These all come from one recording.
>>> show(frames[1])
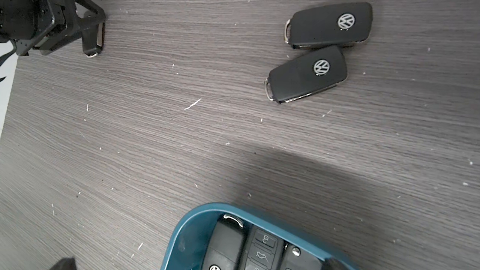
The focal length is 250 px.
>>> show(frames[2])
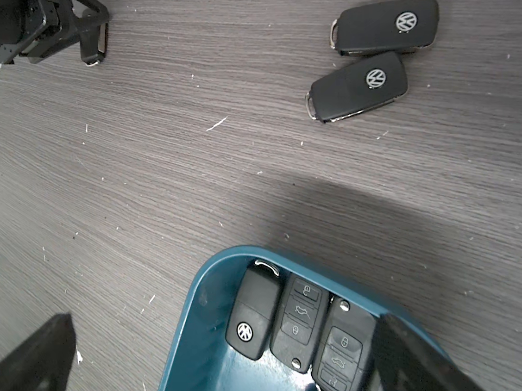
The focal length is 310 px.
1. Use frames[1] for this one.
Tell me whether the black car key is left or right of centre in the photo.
right
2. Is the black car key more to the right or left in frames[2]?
right
